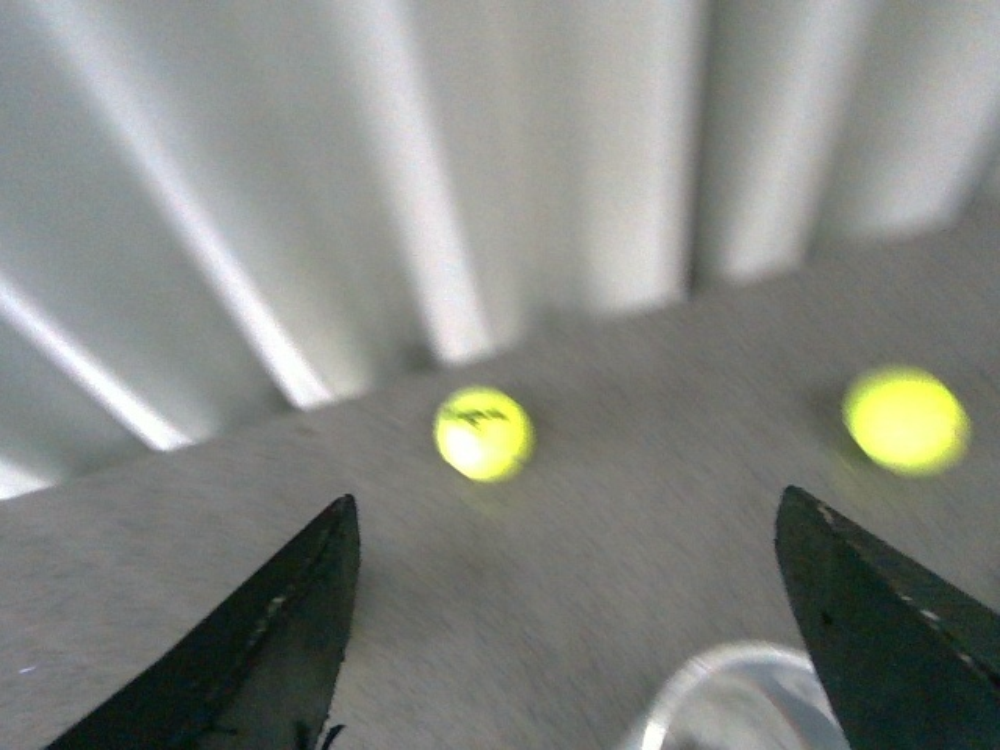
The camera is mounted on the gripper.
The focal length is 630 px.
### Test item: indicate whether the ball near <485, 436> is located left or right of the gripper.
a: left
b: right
a: left

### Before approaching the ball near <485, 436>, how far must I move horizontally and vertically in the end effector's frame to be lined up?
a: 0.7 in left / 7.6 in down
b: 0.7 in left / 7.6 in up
a: 0.7 in left / 7.6 in down

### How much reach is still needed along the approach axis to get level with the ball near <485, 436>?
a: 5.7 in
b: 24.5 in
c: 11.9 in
c: 11.9 in

